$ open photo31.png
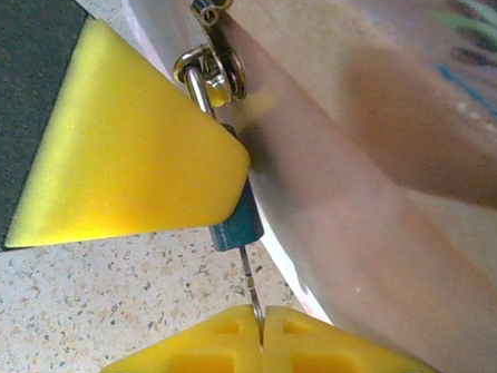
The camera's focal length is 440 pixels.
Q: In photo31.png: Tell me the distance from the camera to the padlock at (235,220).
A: Roughly 9.5 centimeters.
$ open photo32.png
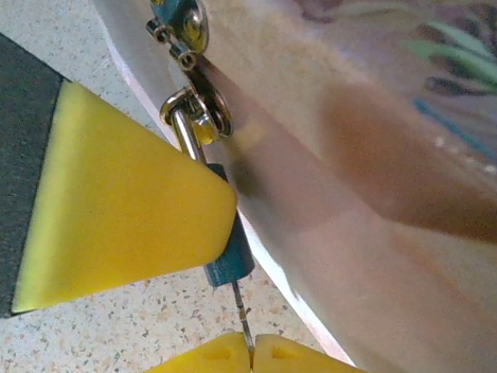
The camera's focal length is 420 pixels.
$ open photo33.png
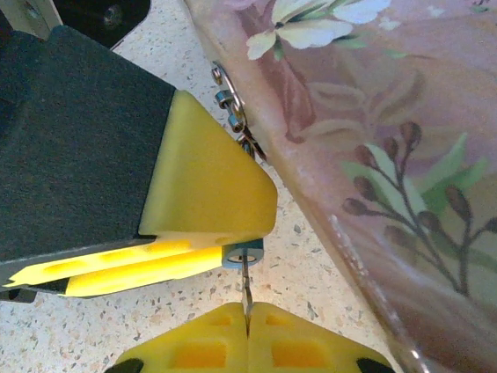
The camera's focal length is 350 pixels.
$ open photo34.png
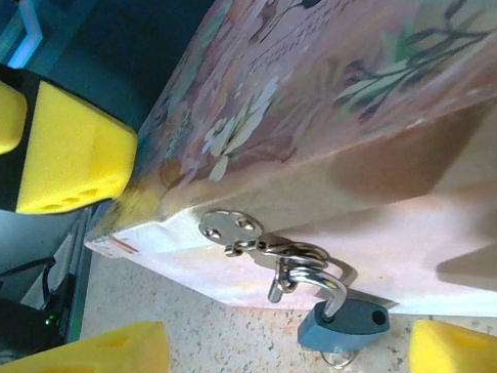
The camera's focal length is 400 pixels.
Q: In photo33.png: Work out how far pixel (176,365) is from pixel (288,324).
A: Roughly 2.6 centimeters.
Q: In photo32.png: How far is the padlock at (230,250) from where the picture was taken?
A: Roughly 8.6 centimeters.
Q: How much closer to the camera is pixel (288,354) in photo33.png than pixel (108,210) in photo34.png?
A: 11.0 centimeters.
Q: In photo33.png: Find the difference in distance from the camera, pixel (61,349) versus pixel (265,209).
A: Roughly 7.1 centimeters.
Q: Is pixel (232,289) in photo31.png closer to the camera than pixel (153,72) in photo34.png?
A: Yes.
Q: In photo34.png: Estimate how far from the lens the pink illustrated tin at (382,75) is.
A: Roughly 6.5 centimeters.
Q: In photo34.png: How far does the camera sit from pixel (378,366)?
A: Roughly 13.3 centimeters.
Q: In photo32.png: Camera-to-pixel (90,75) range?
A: Roughly 30.6 centimeters.
